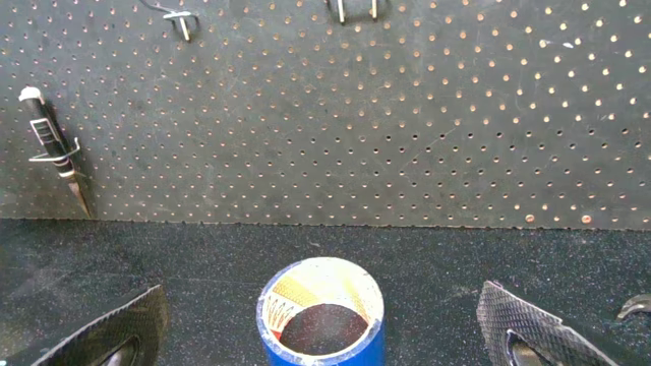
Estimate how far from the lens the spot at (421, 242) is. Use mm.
~345 mm
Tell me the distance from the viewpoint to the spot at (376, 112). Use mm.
~319 mm
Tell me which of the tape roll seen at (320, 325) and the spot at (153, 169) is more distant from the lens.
The spot at (153, 169)
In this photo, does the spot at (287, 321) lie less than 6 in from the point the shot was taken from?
No
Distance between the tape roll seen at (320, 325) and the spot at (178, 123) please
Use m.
~0.262 m
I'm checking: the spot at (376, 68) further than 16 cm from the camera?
Yes
